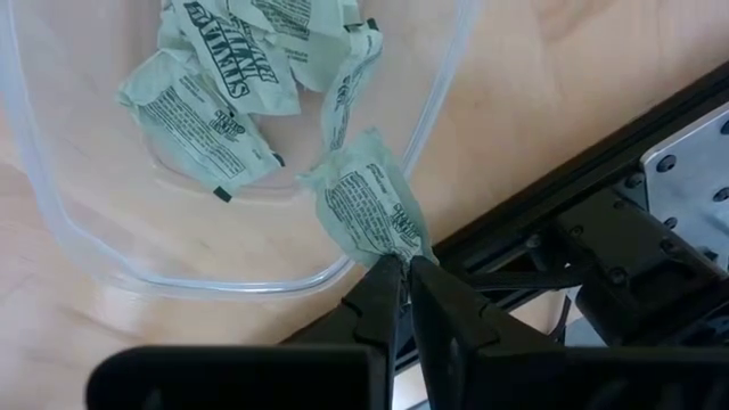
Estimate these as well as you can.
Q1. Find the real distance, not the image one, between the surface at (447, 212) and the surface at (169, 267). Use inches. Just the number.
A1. 5.7

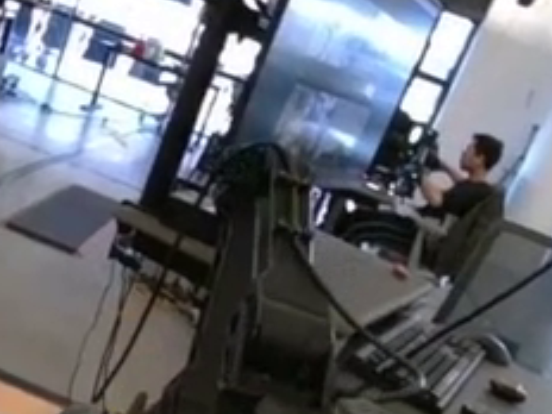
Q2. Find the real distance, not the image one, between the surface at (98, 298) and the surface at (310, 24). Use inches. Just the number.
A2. 104.2

